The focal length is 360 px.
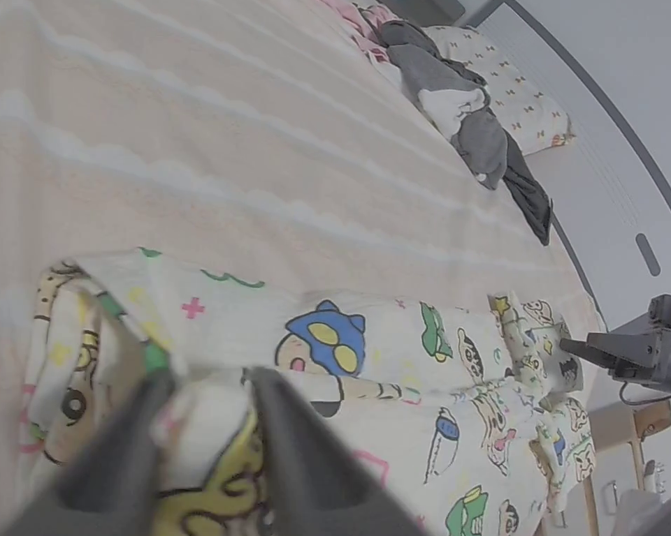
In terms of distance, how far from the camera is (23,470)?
73 mm

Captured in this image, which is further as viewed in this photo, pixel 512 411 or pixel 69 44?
pixel 512 411

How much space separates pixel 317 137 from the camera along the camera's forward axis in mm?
282

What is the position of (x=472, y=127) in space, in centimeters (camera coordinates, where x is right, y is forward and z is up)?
(26.0, 64.2, 24.1)

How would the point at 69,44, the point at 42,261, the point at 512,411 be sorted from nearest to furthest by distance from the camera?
the point at 42,261
the point at 69,44
the point at 512,411

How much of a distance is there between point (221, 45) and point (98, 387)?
0.853 ft

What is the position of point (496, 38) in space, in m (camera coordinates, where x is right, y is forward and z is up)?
(0.812, 1.474, 0.983)

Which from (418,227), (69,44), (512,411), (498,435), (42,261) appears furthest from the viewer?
(418,227)

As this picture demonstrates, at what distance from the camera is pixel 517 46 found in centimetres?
142.1

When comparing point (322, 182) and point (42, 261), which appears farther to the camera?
point (322, 182)

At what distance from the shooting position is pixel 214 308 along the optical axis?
0.126 meters

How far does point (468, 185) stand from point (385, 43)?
0.312 metres

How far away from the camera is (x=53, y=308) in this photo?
3.69 inches

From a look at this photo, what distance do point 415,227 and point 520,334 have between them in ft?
0.526

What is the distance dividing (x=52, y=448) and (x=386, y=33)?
74.6cm

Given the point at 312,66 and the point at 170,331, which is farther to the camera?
the point at 312,66

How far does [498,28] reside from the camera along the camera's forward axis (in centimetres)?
146.5

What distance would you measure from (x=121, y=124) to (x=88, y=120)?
0.017m

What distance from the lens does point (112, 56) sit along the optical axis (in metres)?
0.152

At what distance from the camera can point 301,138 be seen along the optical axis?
0.263 m

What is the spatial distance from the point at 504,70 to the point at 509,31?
289 millimetres

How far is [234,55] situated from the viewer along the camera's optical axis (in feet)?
0.813

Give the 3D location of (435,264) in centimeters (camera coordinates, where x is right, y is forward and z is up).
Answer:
(9.1, 34.3, 0.2)
